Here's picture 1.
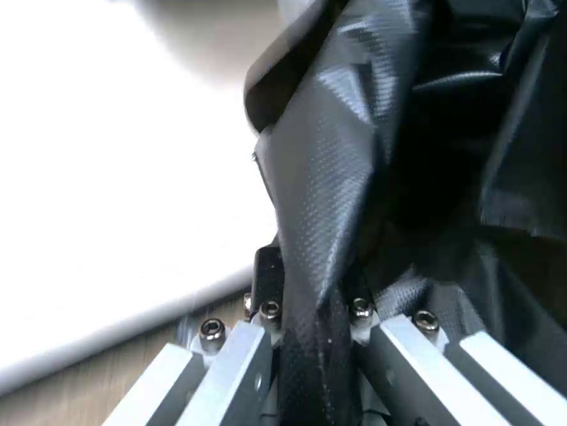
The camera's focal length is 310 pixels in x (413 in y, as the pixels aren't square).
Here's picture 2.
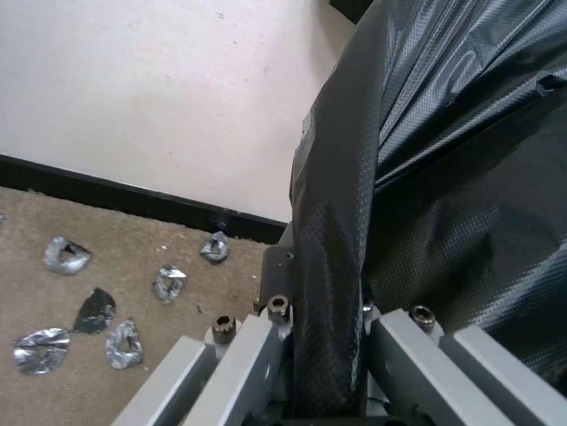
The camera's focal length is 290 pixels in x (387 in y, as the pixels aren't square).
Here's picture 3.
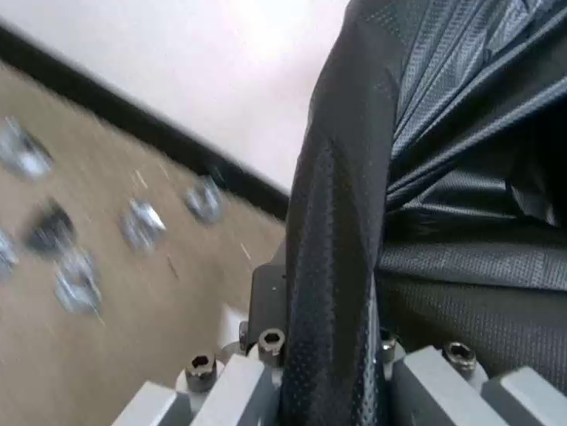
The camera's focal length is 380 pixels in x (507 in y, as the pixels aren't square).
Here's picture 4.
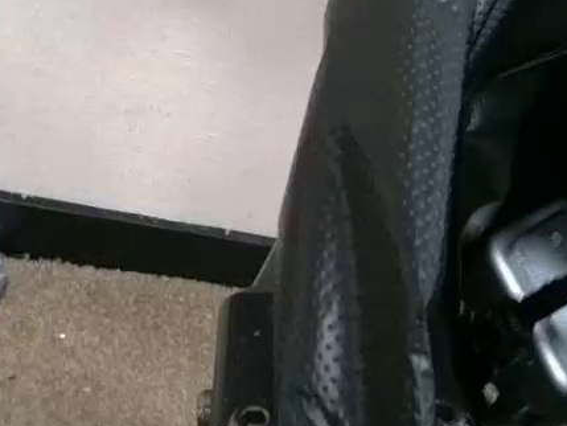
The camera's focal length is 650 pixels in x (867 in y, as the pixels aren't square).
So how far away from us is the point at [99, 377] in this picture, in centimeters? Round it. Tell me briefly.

Depth: 57 cm.

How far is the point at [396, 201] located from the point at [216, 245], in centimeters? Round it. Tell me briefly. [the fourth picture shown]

It comes to 55 cm.

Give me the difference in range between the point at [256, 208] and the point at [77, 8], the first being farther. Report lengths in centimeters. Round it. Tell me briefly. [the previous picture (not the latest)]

By about 18 cm.

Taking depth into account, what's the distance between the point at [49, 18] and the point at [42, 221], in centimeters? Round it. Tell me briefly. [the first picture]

17 cm or so.

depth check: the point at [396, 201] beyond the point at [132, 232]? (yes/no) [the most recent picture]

No

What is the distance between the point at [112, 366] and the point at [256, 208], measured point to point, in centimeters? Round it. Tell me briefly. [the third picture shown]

That's roughly 30 cm.

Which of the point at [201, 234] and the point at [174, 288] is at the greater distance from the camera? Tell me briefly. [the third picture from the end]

My answer is the point at [201, 234].

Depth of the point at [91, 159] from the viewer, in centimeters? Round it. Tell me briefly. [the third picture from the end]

Roughly 50 cm.

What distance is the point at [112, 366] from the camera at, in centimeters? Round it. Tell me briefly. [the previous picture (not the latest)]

Its depth is about 45 cm.

